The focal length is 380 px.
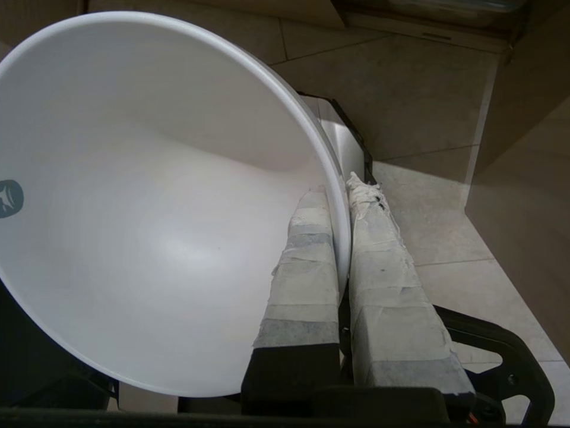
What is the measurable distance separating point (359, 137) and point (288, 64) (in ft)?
1.22

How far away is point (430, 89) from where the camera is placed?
101.7 centimetres

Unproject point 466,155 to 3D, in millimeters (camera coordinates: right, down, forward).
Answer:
(502, -162, 1028)

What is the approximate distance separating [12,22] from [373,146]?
103.3cm

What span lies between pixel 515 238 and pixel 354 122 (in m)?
0.62

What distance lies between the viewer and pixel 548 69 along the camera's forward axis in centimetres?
56.2

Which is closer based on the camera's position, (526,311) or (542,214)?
(542,214)

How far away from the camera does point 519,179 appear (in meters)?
0.61

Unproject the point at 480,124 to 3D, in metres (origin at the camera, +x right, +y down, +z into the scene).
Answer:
(0.528, -0.241, 0.999)

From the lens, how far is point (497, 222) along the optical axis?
2.282 ft

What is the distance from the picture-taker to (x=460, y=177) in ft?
3.43

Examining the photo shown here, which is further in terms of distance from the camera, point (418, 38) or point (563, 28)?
point (418, 38)

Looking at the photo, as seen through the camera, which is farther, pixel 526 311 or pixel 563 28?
pixel 526 311

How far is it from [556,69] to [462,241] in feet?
2.09

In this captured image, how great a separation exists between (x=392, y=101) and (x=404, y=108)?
3.9cm

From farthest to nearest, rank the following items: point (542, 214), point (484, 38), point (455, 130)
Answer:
point (455, 130)
point (484, 38)
point (542, 214)

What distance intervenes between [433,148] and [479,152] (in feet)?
0.41

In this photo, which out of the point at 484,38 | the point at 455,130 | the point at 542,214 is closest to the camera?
the point at 542,214

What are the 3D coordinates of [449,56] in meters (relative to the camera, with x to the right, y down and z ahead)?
(0.436, -0.418, 0.984)

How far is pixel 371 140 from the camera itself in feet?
3.60

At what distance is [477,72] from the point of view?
3.195 ft

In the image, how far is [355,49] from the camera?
105.0 centimetres

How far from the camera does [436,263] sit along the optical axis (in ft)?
3.68
